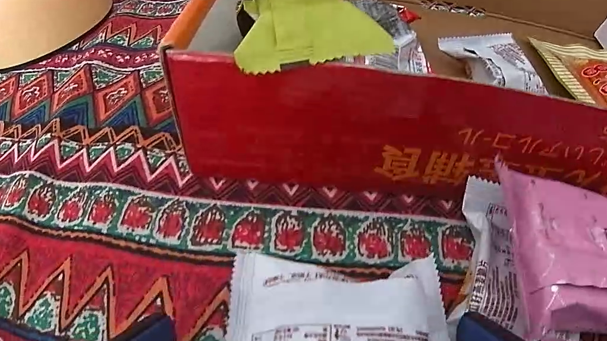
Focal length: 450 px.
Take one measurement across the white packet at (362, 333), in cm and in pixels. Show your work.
True size ≈ 7.6 cm
Edges: (226, 332), (447, 335)
Size in the image = √((447 - 226)² + (335 - 332)²) = 221 px
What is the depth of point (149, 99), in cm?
24.0
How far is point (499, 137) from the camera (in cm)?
16.7
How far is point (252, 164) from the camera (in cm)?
19.6
